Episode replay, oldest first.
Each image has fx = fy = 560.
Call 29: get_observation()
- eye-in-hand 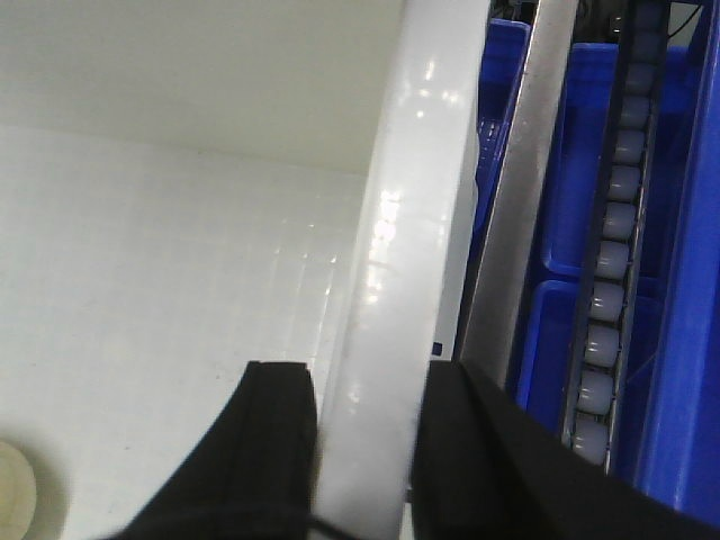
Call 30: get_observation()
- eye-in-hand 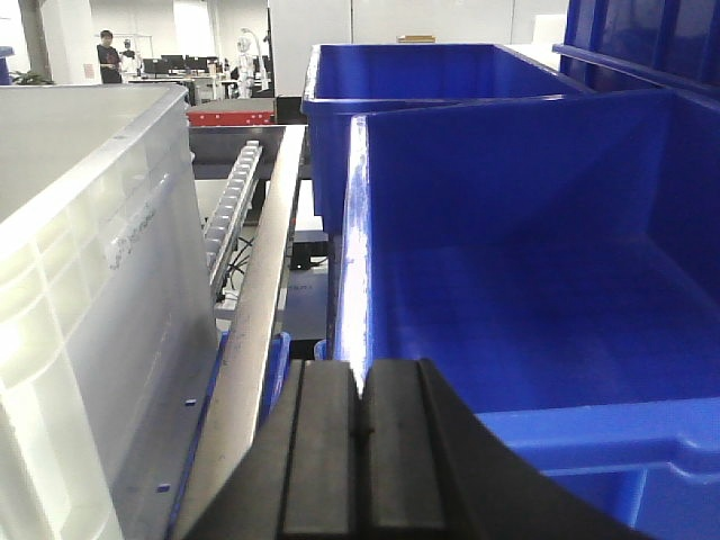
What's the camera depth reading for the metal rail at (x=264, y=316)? around 49.4 centimetres
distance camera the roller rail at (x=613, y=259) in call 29 around 43.1 centimetres
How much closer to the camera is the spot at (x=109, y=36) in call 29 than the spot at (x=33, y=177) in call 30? 19.1 centimetres
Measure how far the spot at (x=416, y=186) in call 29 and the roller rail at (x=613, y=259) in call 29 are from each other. around 36.9 centimetres
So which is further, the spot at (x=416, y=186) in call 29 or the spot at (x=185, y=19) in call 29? the spot at (x=185, y=19) in call 29
